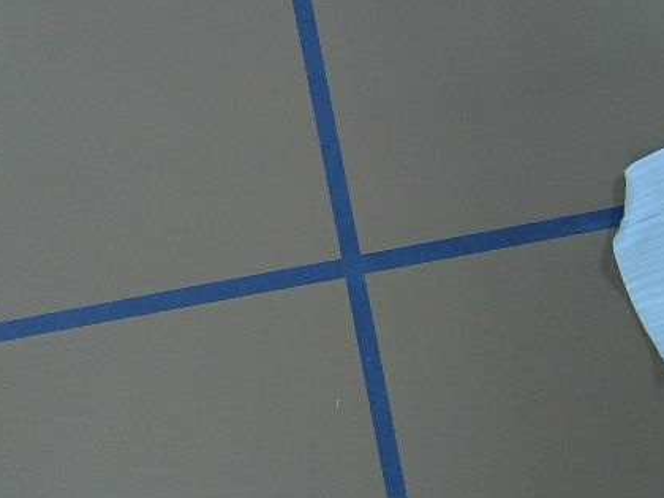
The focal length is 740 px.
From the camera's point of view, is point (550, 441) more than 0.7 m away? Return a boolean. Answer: False
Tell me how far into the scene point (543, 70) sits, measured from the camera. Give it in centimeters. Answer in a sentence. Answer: From the viewpoint of this photo, point (543, 70) is 38.0 cm away.
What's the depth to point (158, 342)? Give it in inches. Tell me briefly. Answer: Point (158, 342) appears at a camera distance of 15.0 in.
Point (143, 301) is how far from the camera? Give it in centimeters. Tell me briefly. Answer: Looking through the camera, point (143, 301) is about 38.1 cm away.
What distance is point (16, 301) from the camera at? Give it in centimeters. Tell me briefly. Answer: The depth of point (16, 301) is 38.1 cm.
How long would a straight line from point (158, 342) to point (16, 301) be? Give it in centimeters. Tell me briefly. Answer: From point (158, 342) to point (16, 301) it is 7.9 cm.
